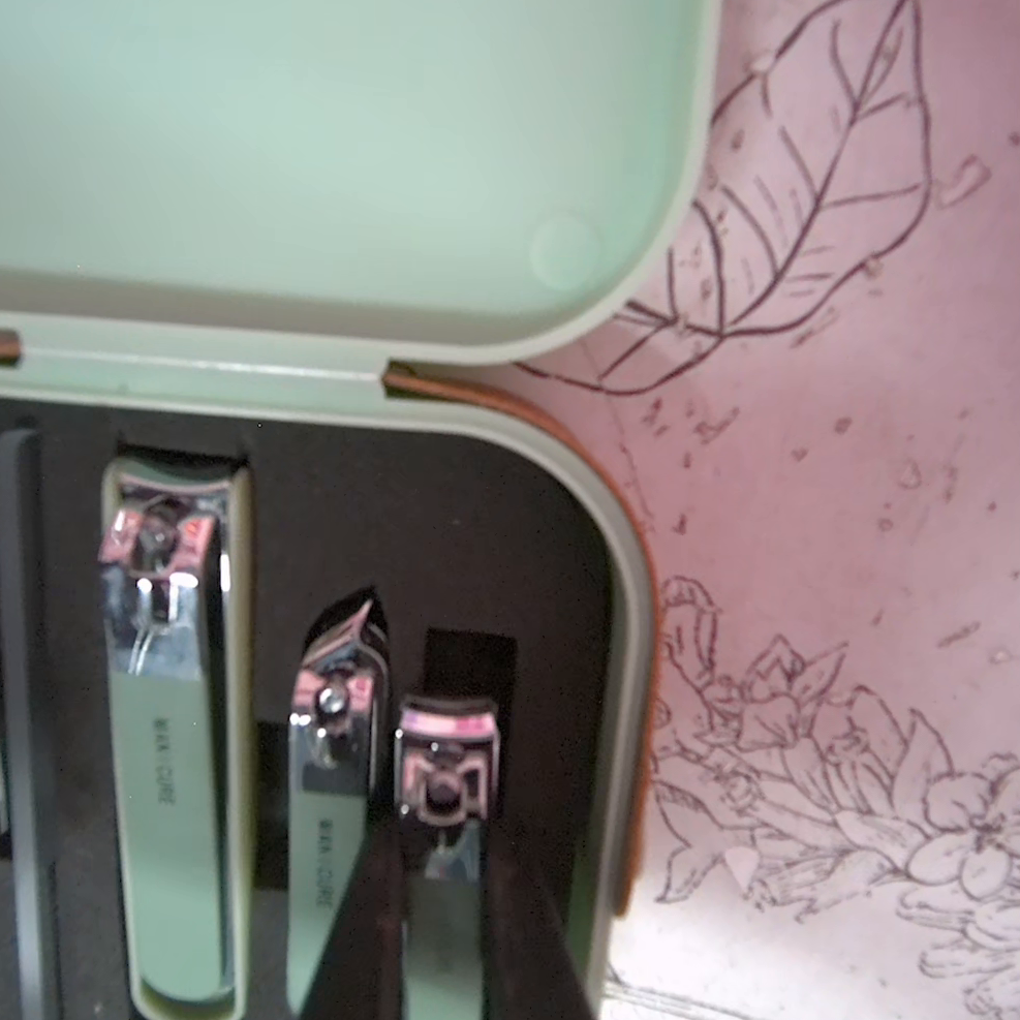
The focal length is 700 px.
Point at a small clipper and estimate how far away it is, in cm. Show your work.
Pixel: (343, 672)
Endpoints: (289, 797), (368, 807)
Size in pixels = √((368 − 289)² + (807 − 797)²) = 80 px
Actual size ≈ 1.1 cm
Depth = focal length × actual size / size in pixels = 700 × 1.1 / 80 = 9.6 cm
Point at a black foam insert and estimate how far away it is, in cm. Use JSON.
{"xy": [432, 517], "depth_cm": 8.8}
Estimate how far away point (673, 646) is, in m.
0.102
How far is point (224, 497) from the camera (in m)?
0.086
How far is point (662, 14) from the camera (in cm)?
8.0
